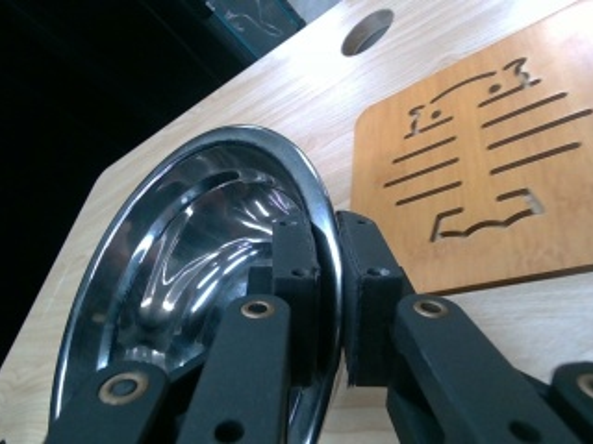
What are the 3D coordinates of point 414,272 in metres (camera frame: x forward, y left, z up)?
(0.185, -0.053, -0.023)

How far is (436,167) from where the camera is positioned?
0.207m

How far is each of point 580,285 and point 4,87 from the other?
4.845 ft

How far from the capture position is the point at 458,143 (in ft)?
0.673

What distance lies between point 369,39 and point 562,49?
162mm

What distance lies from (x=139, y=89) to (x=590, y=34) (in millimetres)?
1422

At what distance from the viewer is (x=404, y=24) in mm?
298

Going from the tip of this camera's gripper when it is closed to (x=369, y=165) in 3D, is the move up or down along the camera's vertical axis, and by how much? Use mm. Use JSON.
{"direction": "up", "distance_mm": 40}

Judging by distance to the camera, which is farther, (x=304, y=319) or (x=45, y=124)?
(x=45, y=124)

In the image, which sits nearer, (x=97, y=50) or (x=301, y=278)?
(x=301, y=278)

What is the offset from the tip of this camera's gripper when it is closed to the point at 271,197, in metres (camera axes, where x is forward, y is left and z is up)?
(0.059, 0.017, 0.017)

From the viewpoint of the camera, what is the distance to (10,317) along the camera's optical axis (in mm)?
1098

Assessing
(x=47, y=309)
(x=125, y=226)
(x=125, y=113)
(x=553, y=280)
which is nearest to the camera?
(x=553, y=280)

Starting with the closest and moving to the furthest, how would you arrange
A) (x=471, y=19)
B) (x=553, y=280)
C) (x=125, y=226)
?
1. (x=553, y=280)
2. (x=125, y=226)
3. (x=471, y=19)

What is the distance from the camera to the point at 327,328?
0.085 metres

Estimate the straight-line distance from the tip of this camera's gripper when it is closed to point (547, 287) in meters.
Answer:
0.095

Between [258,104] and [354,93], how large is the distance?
135 millimetres

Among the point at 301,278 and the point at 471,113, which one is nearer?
the point at 301,278

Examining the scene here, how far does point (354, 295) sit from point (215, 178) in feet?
0.390

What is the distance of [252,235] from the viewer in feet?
0.599

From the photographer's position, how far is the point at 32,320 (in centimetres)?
53.9

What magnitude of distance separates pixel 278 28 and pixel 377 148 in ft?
5.559

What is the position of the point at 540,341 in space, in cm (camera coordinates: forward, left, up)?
(14.2, -8.5, -4.2)

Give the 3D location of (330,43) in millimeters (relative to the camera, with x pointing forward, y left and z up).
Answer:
(362, -31, 161)

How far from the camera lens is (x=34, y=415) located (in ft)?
1.272

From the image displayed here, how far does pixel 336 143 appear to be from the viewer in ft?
0.918

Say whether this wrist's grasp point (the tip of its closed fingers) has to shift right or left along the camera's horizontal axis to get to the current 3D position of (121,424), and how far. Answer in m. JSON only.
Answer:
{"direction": "left", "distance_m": 0.028}
